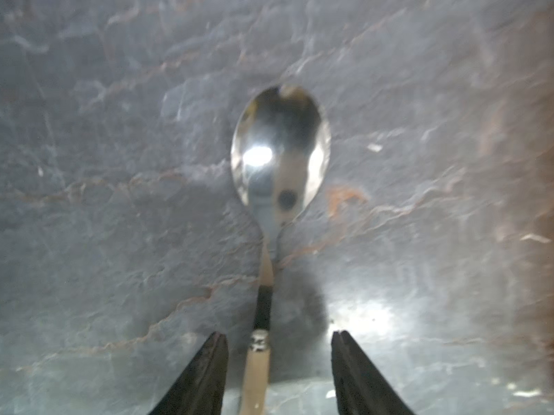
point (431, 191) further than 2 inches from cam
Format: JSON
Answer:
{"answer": true}
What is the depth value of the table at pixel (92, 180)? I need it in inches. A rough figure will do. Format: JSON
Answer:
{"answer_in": 4}
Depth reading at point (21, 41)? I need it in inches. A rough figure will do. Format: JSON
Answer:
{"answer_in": 4}
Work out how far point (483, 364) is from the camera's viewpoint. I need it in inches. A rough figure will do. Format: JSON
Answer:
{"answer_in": 4}
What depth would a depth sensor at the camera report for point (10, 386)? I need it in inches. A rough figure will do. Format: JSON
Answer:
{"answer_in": 4}
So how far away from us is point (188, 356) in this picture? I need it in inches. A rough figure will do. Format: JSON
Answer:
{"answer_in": 4}
